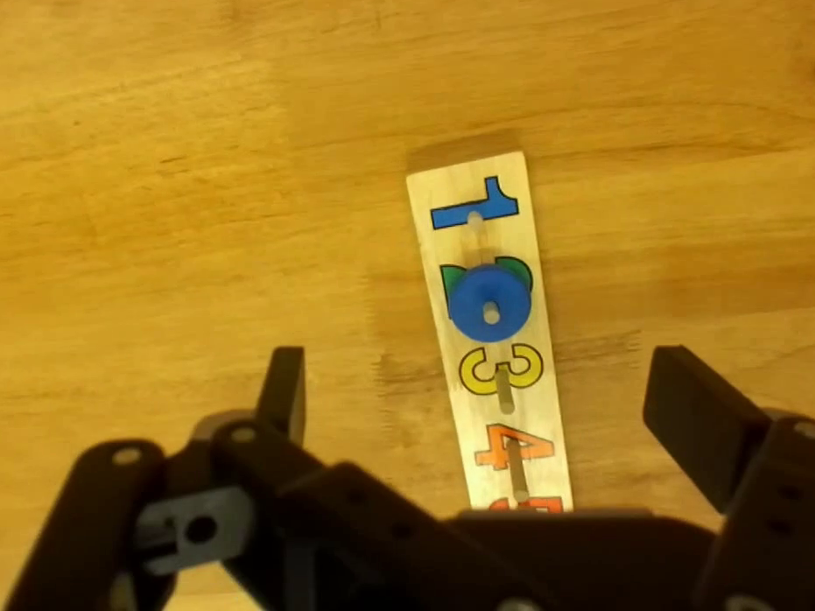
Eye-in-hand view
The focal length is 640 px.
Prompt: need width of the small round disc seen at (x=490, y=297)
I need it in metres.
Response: approximately 0.037 m

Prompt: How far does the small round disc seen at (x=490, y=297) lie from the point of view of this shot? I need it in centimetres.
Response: approximately 29.7 cm

